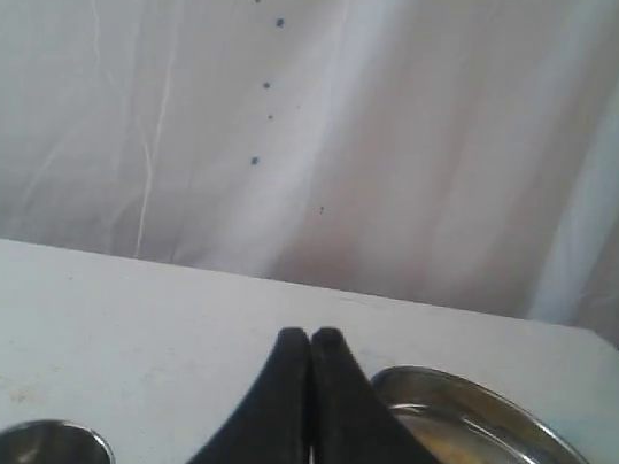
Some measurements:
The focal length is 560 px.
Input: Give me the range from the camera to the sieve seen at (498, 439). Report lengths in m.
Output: Estimated at 0.545 m.
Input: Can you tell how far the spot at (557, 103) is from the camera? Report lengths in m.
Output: 0.857 m, roughly.
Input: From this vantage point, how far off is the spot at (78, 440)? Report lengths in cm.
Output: Close to 31.0 cm.
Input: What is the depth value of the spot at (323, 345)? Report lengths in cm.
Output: Around 10.6 cm.
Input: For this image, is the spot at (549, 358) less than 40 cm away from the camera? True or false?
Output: false
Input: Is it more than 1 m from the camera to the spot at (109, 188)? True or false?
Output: false
